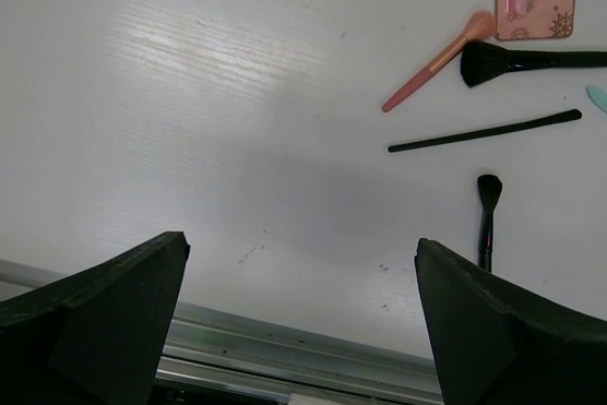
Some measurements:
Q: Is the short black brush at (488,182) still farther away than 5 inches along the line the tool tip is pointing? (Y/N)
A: Y
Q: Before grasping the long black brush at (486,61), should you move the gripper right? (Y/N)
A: Y
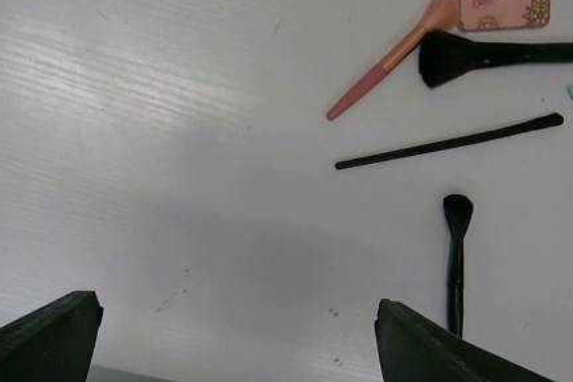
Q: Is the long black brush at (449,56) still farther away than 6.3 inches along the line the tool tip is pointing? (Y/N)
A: Y
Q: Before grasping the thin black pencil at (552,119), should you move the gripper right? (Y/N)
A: Y
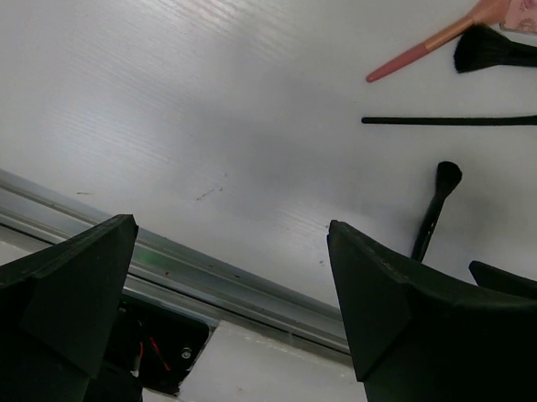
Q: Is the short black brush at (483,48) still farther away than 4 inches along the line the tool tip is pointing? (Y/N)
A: Y
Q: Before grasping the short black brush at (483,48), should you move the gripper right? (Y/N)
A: Y
